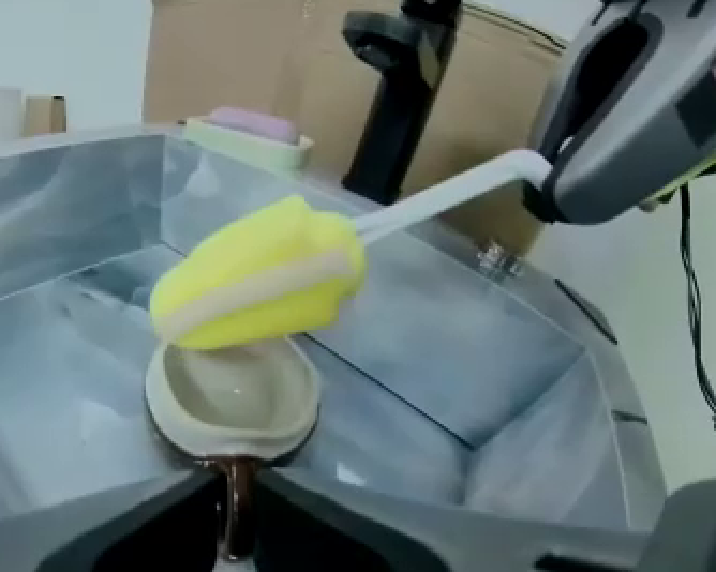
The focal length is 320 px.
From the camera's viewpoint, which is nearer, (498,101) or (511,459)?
(511,459)

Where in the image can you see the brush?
(256,273)

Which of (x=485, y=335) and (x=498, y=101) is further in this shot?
(x=498, y=101)

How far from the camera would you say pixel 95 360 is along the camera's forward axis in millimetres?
177

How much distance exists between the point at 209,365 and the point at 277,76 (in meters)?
0.375

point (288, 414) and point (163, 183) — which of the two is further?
point (163, 183)

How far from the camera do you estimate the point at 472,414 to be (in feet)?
0.897

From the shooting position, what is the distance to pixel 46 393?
0.137 metres

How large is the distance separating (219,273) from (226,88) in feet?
1.338

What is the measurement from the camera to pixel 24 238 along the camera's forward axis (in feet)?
0.560

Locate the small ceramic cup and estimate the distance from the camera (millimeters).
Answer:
(232,397), 162 millimeters

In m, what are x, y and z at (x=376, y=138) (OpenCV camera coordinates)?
(0.020, -0.121, 0.267)

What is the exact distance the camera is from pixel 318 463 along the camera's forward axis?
206 mm

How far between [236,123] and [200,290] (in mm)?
233

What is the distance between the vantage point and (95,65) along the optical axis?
0.467 m

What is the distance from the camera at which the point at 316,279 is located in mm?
128

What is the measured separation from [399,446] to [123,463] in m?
0.207

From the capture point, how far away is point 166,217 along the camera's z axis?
12.81 inches

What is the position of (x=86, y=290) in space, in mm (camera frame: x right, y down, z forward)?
(-246, -1, 226)
